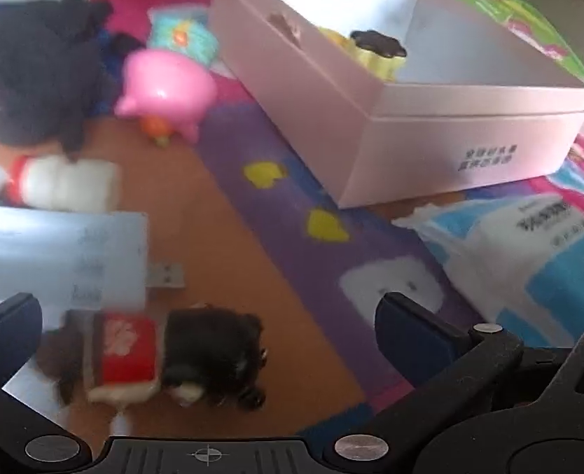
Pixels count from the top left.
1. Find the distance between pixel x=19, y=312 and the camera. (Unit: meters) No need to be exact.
Roughly 0.11 meters
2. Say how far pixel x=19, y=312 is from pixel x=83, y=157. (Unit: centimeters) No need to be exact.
Roughly 14 centimeters
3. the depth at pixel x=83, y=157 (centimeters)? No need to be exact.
Roughly 24 centimeters
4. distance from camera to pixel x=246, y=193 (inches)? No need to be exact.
Roughly 10 inches
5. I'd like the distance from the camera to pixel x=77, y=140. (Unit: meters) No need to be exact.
Roughly 0.22 meters
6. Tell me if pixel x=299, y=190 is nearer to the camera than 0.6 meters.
Yes
